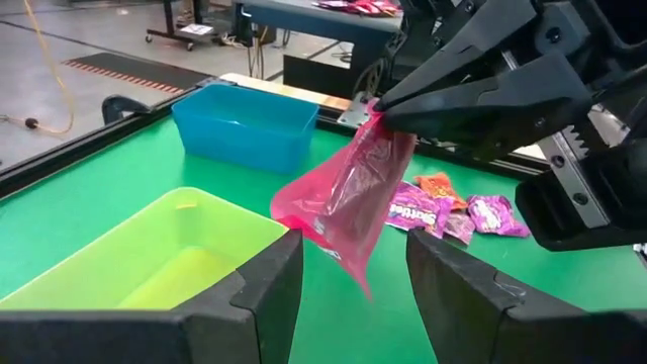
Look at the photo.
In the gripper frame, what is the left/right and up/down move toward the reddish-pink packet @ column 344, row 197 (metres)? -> left 0.003m, up 0.008m
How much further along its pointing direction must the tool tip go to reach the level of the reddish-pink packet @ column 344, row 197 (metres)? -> 0.019m
